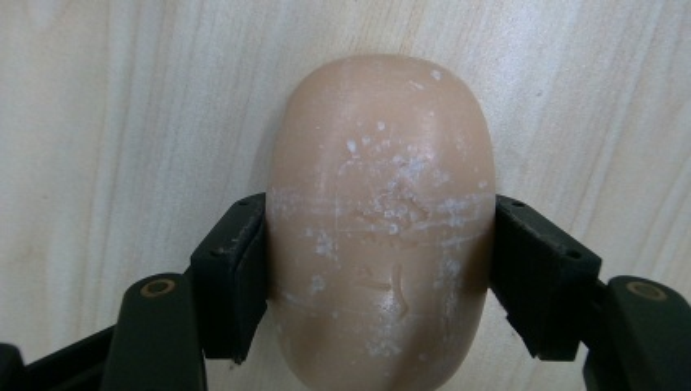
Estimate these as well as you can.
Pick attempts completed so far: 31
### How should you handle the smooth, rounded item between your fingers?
Grip its sides firmly but gently.

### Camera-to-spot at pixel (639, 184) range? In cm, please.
10.7 centimetres.

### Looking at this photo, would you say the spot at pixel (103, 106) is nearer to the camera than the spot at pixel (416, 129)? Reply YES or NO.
NO.

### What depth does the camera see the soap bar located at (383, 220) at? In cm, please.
7.1 centimetres.

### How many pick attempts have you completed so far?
I have completed 31 pick attempts so far.

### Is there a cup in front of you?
No, there isn't.

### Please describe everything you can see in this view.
A tan, rounded bar that looks like soap sits between two black gripper fingers, with white marks and scratches on its surface. Beneath it is a pale surface with a light wood grain. Nothing else is in view.

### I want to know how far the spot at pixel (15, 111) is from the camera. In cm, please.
10.1 centimetres.

